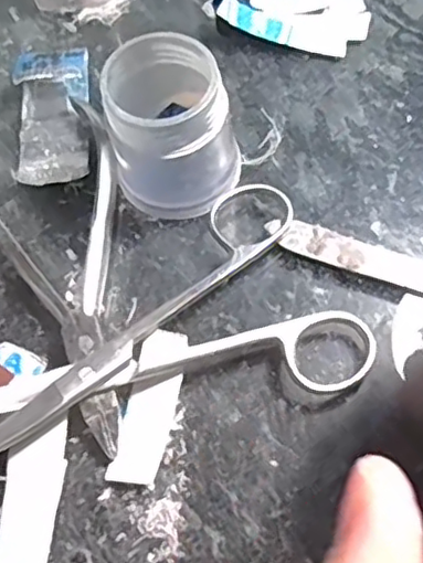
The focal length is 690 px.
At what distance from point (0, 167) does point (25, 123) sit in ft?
0.069

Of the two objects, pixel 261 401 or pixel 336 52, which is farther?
pixel 336 52

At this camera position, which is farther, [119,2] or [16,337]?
[119,2]

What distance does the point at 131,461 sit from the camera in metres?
0.212

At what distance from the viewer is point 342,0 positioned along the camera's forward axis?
0.279 metres

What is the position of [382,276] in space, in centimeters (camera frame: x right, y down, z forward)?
(5.8, -0.2, 23.0)

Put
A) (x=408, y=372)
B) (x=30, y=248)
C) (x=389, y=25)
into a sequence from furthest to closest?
(x=389, y=25)
(x=30, y=248)
(x=408, y=372)

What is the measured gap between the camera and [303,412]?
0.716ft

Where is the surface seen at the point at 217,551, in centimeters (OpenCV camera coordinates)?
(0.2, 7.7, 20.4)

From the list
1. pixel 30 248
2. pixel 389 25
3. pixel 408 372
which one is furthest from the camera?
pixel 389 25

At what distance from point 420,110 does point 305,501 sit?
0.493 feet

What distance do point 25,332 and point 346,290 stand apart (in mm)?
107

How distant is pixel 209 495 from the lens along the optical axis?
21.0 cm

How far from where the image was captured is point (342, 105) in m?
0.264

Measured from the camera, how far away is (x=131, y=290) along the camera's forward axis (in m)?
0.238

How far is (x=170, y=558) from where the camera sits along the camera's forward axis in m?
0.203

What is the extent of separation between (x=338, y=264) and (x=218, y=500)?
0.276ft

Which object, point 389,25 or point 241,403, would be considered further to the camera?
point 389,25

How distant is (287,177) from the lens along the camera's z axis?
253 mm

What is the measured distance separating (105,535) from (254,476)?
46mm

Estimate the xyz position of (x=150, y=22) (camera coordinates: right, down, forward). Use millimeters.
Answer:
(-25, -108, 285)

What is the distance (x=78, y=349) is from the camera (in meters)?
0.220
